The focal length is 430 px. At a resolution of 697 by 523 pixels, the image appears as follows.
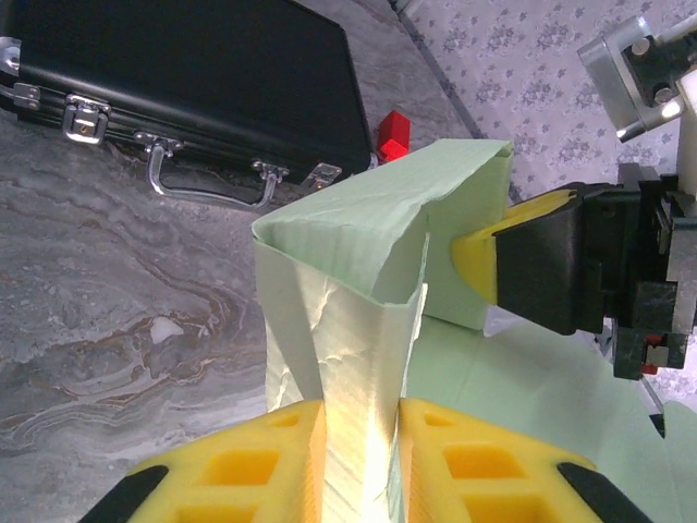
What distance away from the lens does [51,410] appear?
244mm

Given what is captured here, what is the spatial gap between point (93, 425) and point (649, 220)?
1.007 feet

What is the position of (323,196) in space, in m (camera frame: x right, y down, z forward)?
(-0.007, -0.016, 0.104)

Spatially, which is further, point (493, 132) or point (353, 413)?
point (493, 132)

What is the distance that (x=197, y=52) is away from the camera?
342mm

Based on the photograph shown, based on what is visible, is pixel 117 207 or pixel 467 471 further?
pixel 117 207

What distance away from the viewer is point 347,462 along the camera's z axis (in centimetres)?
9.3

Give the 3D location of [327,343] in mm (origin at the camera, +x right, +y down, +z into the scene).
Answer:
(-5, 17, 87)

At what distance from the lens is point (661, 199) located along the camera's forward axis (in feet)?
0.560

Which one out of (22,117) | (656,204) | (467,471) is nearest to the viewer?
(467,471)

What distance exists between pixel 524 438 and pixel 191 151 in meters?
0.344

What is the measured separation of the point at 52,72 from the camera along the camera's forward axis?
266 mm

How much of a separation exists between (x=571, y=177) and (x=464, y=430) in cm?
74.8

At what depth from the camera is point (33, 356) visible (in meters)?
0.249

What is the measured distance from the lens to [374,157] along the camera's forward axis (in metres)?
0.419

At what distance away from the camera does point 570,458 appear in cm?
6.4
